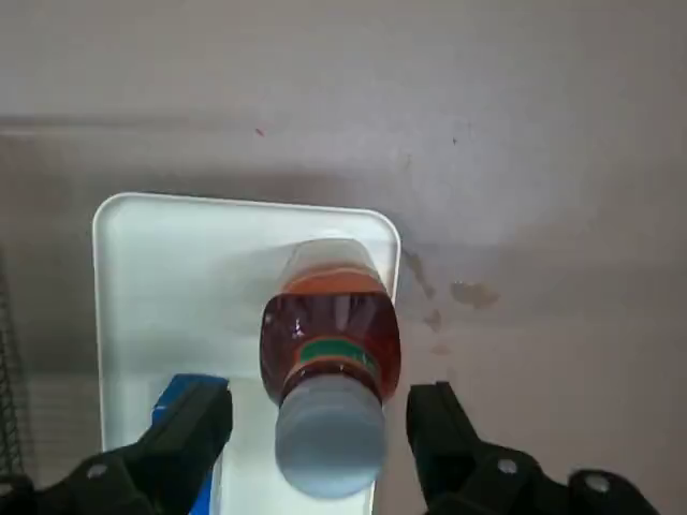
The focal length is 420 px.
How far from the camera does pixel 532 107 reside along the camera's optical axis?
0.358 meters

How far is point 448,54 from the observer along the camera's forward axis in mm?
346

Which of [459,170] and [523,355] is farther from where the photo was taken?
[523,355]

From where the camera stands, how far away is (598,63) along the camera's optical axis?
13.87 inches

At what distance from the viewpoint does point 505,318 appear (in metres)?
0.399

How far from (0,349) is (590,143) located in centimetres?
57.1

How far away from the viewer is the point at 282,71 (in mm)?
343

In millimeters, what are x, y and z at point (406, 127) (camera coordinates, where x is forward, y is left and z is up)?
(357, -51, 116)

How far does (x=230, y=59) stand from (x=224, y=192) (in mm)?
109

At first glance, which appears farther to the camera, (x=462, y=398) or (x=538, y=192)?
(x=462, y=398)

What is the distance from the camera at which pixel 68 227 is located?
1.189 ft

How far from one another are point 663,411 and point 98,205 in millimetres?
589

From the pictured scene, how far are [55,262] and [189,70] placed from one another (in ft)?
0.682

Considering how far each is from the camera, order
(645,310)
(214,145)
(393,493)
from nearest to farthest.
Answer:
(214,145) → (645,310) → (393,493)

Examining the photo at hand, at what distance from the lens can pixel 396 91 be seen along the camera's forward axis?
0.350 m

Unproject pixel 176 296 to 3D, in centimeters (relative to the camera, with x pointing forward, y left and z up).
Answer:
(37.9, 15.6, -3.2)

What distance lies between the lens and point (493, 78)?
13.84 inches

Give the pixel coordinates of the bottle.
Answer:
[331, 370]
